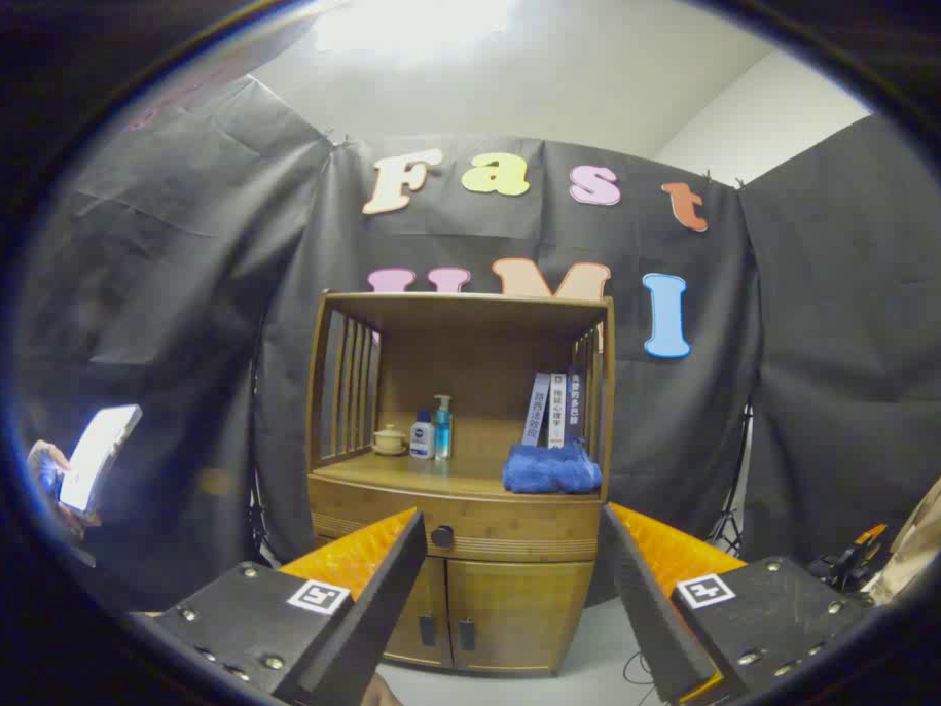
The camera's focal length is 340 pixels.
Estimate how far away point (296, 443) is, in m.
0.823
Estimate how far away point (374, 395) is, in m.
0.878
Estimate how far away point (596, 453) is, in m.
0.659
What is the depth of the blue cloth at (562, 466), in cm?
59.0
